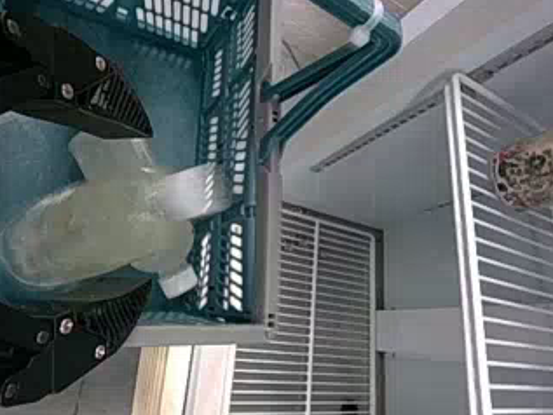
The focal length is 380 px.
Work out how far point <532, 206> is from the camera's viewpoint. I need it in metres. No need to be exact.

0.35 m

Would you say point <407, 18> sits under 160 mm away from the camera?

no

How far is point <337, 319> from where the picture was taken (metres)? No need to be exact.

0.82 m

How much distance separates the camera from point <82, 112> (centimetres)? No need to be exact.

13 cm

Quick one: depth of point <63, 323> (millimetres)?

119 mm

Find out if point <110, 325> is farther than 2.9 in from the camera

yes

